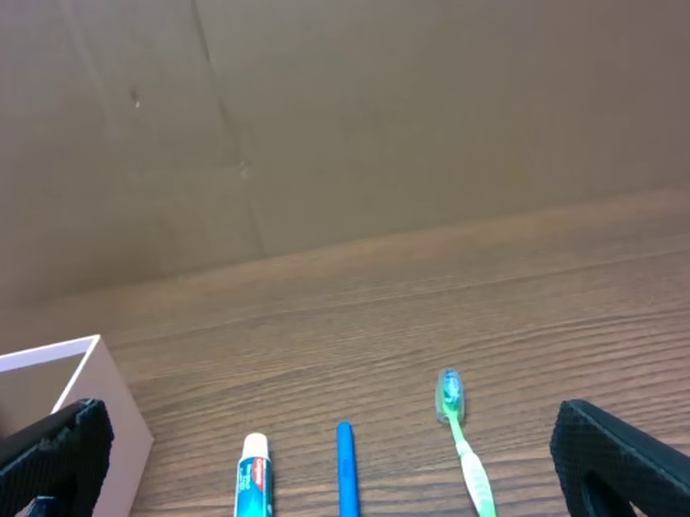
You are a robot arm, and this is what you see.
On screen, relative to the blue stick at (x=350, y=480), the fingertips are higher.
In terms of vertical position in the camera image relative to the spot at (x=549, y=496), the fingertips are further up.
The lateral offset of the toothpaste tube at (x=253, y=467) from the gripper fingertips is 0.047 metres to the left.
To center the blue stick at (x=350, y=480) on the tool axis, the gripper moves 0.014 metres to the right and 0.170 metres down.
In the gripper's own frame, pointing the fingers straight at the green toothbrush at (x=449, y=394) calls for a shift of 0.085 metres to the right and 0.151 metres down.
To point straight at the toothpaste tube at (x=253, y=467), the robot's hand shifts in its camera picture down.
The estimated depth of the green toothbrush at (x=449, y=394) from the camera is 0.324 metres.
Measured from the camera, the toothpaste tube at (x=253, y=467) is 0.298 metres away.
